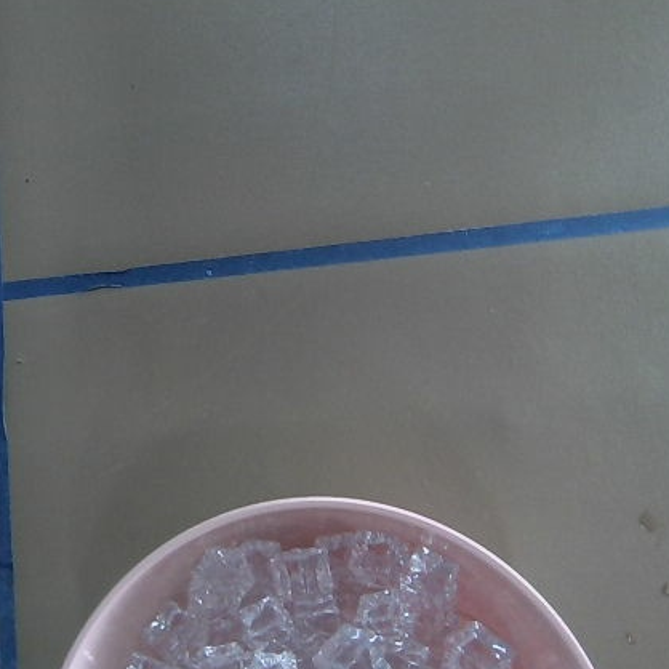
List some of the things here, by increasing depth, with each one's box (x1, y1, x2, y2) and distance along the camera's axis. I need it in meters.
1. clear plastic cube: [400, 547, 458, 643]; 0.305 m
2. clear plastic cube: [240, 595, 294, 651]; 0.312 m
3. clear plastic cube: [187, 547, 254, 615]; 0.312 m
4. clear plastic cube: [272, 547, 336, 616]; 0.312 m
5. clear plastic cube: [144, 602, 208, 659]; 0.317 m

